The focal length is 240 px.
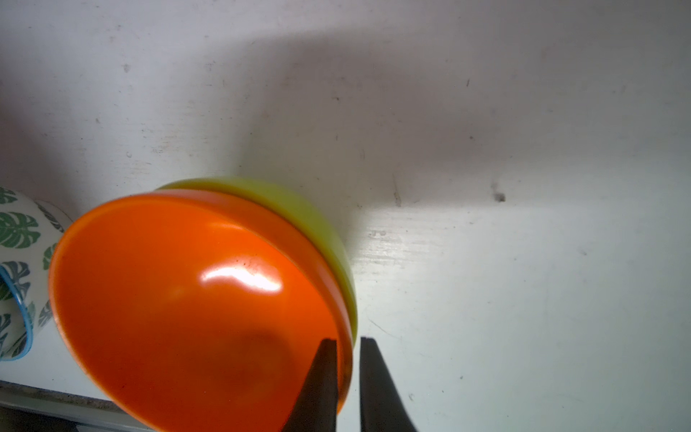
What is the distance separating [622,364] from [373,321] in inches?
6.20

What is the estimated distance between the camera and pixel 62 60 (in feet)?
0.453

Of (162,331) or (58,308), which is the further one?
(162,331)

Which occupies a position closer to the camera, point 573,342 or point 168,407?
point 168,407

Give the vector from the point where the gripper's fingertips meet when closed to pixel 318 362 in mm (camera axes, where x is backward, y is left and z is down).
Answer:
(16, 9, -5)

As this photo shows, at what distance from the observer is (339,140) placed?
131mm

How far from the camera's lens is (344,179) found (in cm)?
13.7

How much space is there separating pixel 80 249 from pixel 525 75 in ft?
0.616

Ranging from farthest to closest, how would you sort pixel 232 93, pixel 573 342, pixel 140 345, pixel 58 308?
1. pixel 573 342
2. pixel 232 93
3. pixel 140 345
4. pixel 58 308

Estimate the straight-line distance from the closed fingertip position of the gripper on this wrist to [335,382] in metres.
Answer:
0.020

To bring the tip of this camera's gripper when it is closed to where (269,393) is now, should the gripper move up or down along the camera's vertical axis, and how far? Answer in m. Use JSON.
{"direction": "down", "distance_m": 0.031}

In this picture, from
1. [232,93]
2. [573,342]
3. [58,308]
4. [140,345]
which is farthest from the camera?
[573,342]

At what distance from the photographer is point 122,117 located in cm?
14.5

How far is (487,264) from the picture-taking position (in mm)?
142

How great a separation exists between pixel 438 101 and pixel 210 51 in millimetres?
118

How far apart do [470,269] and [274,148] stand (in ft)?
0.435

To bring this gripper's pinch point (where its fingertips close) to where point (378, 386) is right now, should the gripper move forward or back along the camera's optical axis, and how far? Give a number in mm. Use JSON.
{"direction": "back", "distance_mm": 26}

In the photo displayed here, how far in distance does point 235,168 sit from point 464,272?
149 millimetres

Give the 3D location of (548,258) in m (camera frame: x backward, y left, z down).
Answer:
(-0.136, -0.114, 0.023)

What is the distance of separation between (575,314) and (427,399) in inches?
4.60

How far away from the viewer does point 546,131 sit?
0.378 feet

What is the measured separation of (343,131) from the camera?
129 mm

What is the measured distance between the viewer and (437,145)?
124 millimetres

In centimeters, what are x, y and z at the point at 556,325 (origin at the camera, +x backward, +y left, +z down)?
(-15.0, -13.0, 6.5)

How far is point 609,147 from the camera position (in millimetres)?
113

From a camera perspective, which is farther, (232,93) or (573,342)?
(573,342)

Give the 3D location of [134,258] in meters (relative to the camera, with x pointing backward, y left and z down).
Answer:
(-0.100, 0.088, 0.017)
